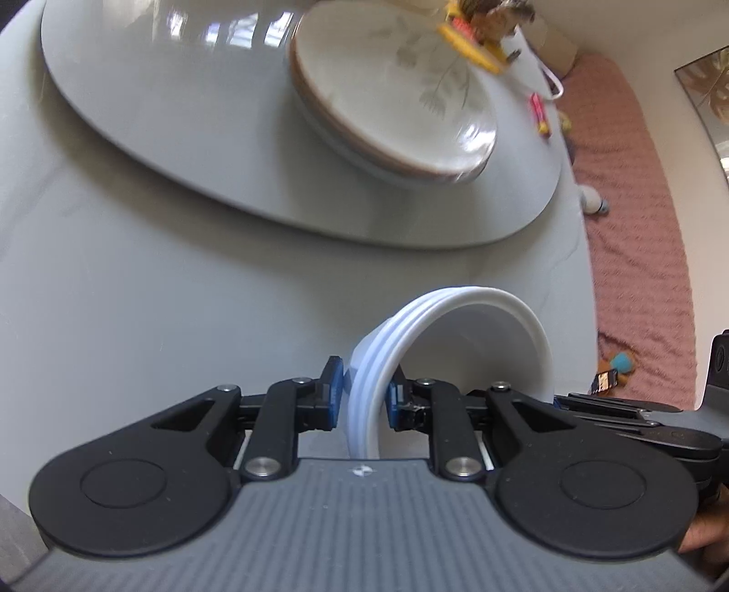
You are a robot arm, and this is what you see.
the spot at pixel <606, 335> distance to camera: 44 inches
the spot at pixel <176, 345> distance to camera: 7 inches
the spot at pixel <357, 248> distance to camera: 10 inches
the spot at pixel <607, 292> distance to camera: 45 inches
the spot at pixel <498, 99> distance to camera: 15 inches
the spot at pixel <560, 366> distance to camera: 15 inches
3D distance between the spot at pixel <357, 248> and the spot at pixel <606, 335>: 52 inches
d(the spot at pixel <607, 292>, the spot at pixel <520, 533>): 58 inches
